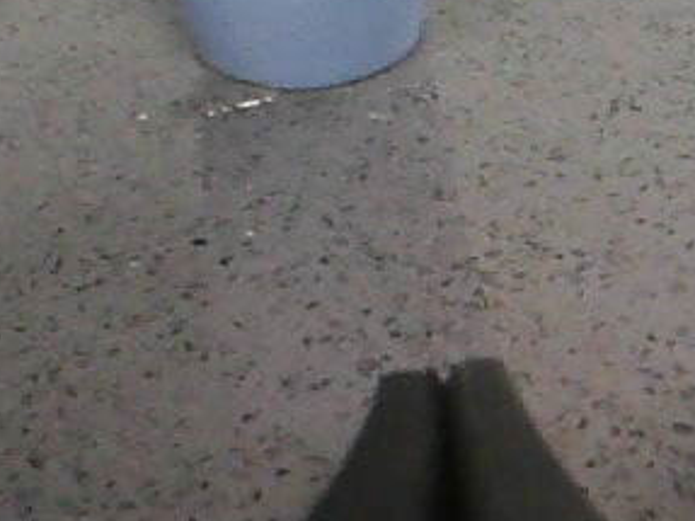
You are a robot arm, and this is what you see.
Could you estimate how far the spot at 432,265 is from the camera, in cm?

22.3 cm

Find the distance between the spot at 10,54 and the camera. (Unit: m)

0.303 m

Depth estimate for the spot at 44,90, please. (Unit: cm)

28.7 cm

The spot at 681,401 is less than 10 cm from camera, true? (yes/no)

no

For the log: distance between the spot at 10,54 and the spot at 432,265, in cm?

13.9 cm

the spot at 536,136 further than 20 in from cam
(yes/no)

no

